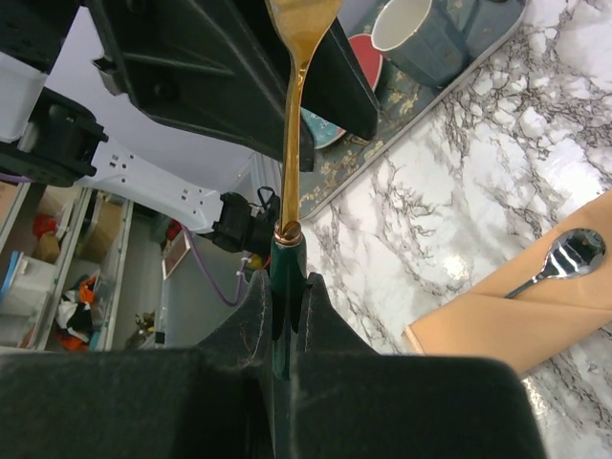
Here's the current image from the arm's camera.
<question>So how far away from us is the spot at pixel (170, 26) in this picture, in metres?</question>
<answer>Roughly 0.130 metres.</answer>
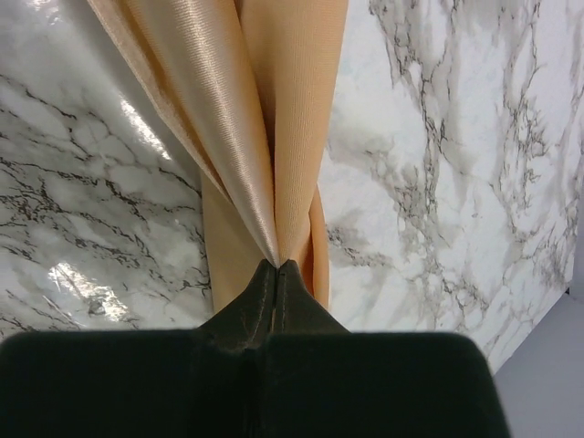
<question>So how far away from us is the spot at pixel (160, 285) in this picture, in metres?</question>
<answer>Roughly 0.179 metres.</answer>
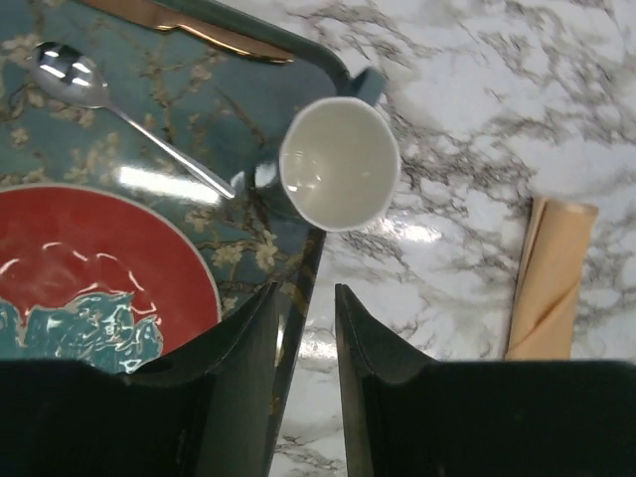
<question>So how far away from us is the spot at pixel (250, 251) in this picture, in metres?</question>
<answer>Roughly 0.339 metres.</answer>
